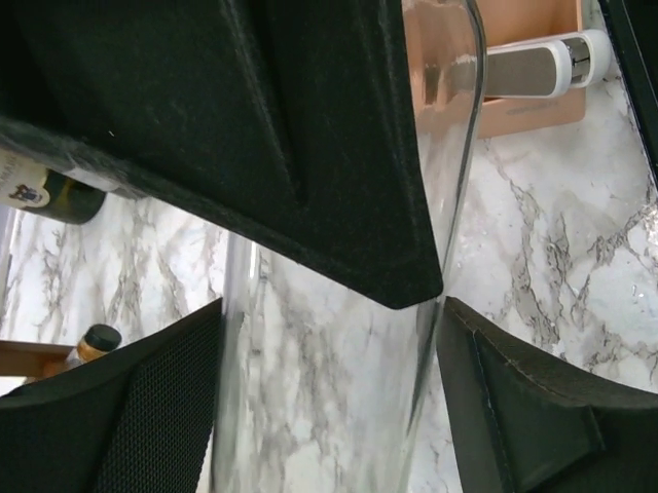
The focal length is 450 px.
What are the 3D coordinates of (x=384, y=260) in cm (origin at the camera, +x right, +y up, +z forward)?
(1.1, -0.3, 9.1)

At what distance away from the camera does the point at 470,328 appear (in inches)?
4.43

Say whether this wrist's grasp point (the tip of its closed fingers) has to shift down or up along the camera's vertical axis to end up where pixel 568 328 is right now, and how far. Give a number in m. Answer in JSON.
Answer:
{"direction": "down", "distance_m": 0.029}

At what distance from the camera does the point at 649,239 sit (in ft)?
0.83

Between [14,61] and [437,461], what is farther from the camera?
[437,461]

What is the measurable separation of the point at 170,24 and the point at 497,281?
0.874ft

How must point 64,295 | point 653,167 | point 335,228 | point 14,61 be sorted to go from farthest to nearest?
point 64,295
point 653,167
point 335,228
point 14,61

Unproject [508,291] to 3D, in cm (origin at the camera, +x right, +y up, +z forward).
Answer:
(11.8, -2.9, 28.5)

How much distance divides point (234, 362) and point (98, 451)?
59 millimetres

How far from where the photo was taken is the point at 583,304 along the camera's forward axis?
26.1cm

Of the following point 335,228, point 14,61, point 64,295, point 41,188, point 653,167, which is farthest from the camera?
point 64,295

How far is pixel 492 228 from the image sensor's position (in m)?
0.30

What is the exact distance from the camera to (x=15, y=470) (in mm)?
57

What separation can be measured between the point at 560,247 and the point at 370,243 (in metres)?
0.23

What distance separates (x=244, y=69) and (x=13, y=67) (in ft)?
0.10

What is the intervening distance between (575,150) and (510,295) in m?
0.11

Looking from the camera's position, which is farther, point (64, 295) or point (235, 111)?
point (64, 295)

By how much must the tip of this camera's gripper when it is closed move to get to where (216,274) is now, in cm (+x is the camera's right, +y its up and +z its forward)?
(-10.4, -0.6, 26.7)

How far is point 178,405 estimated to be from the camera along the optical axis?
10.5cm

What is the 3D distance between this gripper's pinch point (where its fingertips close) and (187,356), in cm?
5.3

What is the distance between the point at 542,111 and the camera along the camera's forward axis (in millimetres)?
285

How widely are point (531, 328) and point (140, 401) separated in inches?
9.78

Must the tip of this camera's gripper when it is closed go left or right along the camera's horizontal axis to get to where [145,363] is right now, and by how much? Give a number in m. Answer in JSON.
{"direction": "left", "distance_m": 0.038}

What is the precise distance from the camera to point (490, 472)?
0.315 feet

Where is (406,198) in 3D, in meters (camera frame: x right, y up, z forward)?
(0.015, 0.009, 0.087)

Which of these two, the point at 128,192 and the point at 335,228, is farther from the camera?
the point at 128,192

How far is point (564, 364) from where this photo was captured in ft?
0.28
